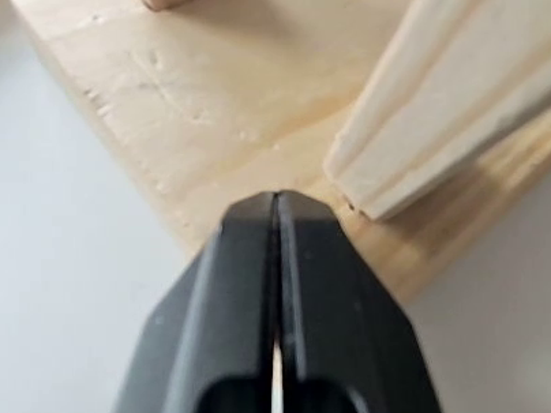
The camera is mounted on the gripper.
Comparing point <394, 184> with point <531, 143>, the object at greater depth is point <531, 143>.
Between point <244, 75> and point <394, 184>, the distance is 0.06m.
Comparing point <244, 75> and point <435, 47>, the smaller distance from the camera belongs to point <435, 47>.
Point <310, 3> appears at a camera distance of 0.14m.
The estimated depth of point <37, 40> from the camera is 0.13m.
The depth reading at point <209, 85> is 0.12m.
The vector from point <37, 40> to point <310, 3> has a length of 0.09m.
